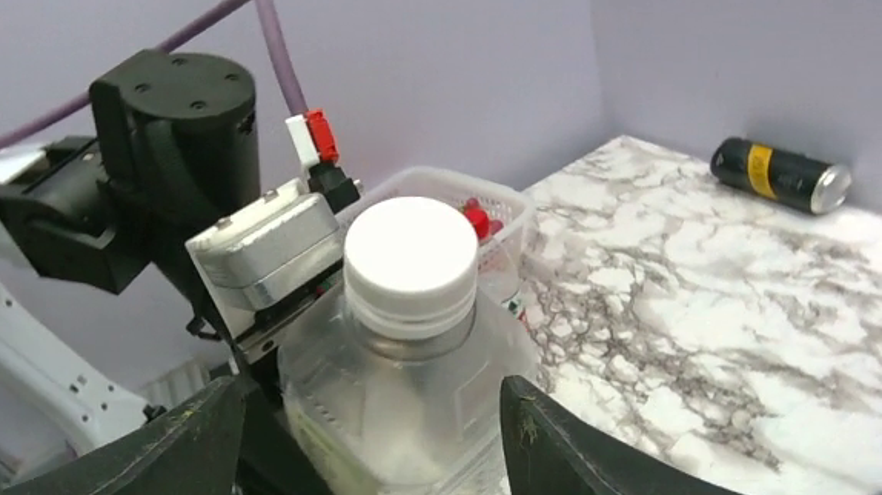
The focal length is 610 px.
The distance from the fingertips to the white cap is 4.4 cm.
